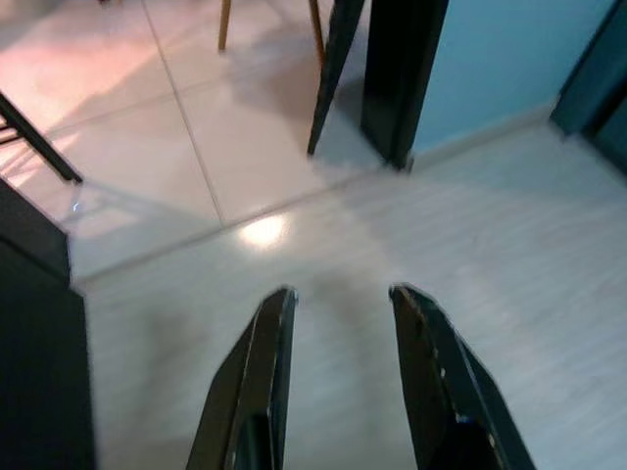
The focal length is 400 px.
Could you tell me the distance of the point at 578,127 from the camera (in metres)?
0.965

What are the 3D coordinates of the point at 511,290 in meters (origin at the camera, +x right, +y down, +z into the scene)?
(0.405, 0.120, 0.834)

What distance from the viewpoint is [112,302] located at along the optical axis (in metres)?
0.855

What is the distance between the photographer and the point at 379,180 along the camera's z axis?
97.2 centimetres

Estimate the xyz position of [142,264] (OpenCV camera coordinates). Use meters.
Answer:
(-0.386, 0.071, 0.890)

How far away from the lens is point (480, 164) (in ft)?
3.225

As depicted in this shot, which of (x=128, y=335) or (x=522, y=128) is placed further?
(x=522, y=128)

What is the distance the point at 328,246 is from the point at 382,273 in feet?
0.431

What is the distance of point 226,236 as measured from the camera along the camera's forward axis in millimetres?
914

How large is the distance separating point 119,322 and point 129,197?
12.44 inches

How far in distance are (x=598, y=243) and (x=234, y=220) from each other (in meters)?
0.806

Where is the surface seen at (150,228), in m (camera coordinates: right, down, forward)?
(-0.386, -0.010, 0.934)

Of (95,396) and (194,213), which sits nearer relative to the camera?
(95,396)

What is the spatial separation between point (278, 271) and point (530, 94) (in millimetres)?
705

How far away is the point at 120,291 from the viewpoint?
864mm

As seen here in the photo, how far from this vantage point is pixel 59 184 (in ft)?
3.343

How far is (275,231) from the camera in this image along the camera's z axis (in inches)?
35.97

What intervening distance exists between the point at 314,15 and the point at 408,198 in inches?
22.60

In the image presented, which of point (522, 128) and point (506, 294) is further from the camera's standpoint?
point (522, 128)

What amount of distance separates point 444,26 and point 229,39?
0.869m

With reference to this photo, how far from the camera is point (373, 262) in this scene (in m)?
0.864
